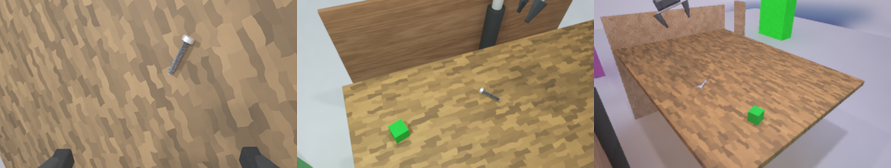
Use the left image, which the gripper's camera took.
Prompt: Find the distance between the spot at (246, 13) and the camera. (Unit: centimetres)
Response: 35.5

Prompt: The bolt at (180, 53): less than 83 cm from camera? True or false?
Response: true

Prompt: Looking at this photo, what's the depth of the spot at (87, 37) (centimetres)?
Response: 49.9

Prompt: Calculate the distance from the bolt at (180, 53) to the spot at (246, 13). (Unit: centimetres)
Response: 12.9

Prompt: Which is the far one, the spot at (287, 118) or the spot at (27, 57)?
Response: spot at (27, 57)

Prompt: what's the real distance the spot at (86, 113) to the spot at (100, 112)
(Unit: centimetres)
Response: 4.4

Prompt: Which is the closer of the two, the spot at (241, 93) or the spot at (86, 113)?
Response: spot at (241, 93)

